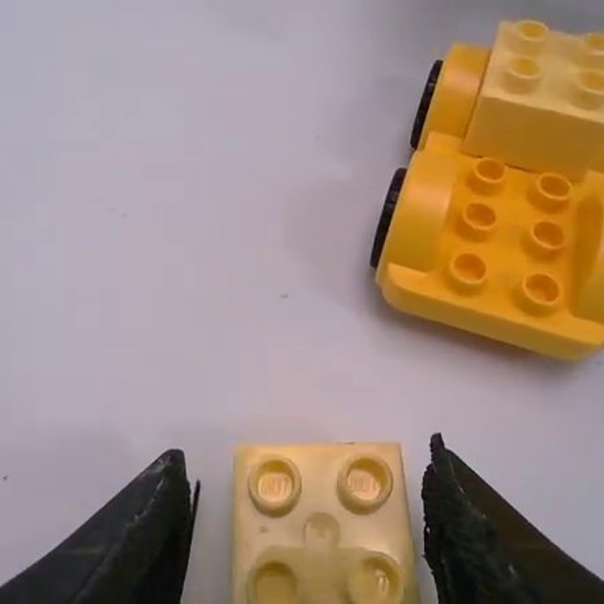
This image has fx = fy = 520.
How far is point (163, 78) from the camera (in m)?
0.185
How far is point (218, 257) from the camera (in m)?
0.144
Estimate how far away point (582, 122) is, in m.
0.120
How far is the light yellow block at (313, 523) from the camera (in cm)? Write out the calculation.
Physical span: about 3.0 cm
Edge pixels: (234, 523), (409, 523)
Apparent span = 409 - 234 = 175 px
Distance from the camera = focal length * physical span / apparent span = 520 * 3.0 / 175 = 8.9 cm
